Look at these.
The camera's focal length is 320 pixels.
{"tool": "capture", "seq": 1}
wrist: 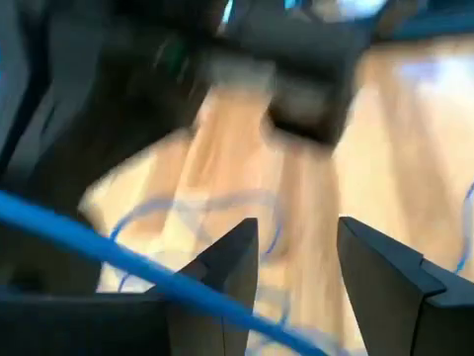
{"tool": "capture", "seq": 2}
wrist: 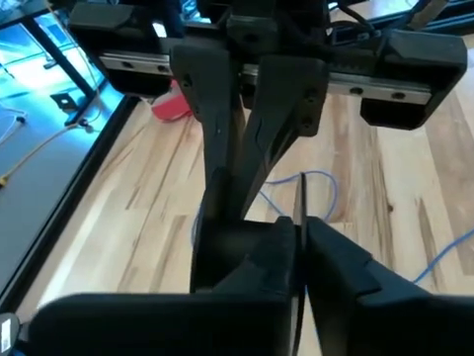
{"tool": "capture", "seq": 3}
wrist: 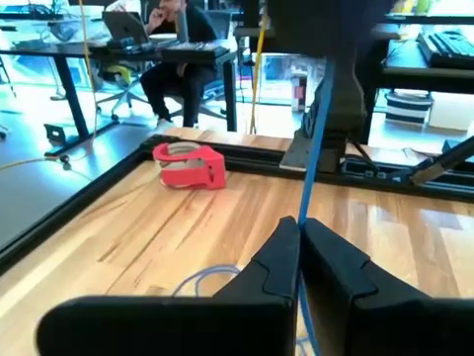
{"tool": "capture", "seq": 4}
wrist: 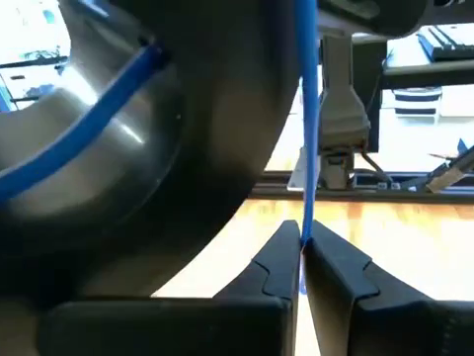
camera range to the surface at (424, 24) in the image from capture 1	40.4cm
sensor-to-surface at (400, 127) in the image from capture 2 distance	17.0cm
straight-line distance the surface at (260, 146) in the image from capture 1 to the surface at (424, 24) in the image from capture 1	28.3cm
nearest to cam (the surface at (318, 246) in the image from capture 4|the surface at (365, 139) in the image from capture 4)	The surface at (318, 246) in the image from capture 4
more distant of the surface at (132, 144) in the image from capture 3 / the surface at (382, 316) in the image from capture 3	The surface at (132, 144) in the image from capture 3
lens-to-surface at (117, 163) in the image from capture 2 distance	54.6cm
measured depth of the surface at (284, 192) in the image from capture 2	37.4cm
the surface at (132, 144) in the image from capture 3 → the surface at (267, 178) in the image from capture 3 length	249.4cm
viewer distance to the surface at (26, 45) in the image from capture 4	358.7cm
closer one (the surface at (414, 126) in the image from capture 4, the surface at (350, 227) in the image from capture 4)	The surface at (350, 227) in the image from capture 4
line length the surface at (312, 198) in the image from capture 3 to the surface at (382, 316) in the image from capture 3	49.1cm
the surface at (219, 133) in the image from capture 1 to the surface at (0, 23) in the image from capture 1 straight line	29.7cm
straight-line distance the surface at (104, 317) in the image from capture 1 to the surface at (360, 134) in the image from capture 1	33.8cm
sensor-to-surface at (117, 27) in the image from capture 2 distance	15.5cm
